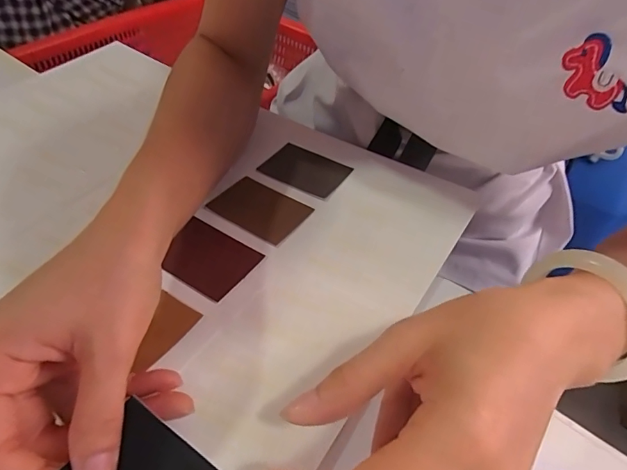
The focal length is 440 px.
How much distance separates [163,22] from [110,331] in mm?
769

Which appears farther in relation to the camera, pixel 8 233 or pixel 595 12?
pixel 8 233

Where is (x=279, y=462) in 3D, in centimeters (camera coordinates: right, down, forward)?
(-1.6, 10.6, 20.7)

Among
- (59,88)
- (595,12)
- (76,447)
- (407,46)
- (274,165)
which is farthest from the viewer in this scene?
(59,88)

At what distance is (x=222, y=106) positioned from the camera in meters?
0.32

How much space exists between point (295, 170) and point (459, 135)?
13.2cm

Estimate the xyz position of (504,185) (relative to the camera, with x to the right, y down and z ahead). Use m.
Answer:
(0.167, -0.043, 0.389)

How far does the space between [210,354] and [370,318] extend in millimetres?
95

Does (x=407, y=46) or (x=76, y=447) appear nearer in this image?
(x=76, y=447)

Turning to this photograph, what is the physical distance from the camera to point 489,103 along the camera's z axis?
272 mm

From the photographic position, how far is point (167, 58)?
811mm

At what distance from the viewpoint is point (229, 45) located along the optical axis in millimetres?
341

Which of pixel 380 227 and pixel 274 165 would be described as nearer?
pixel 380 227

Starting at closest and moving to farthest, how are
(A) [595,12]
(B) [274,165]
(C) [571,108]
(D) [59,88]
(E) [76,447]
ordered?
(E) [76,447] < (A) [595,12] < (C) [571,108] < (B) [274,165] < (D) [59,88]

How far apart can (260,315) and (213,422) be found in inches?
2.69

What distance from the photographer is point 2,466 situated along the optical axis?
0.558 feet

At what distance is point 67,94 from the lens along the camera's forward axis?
1.402ft

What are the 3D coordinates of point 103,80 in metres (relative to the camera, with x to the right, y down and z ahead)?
(-0.213, -0.157, 0.449)

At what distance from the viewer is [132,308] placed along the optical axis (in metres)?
0.20

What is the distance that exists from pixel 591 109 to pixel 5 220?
38.0 cm

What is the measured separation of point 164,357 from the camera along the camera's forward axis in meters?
0.24

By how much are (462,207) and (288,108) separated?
0.743 feet

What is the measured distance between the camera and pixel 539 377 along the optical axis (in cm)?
16.8
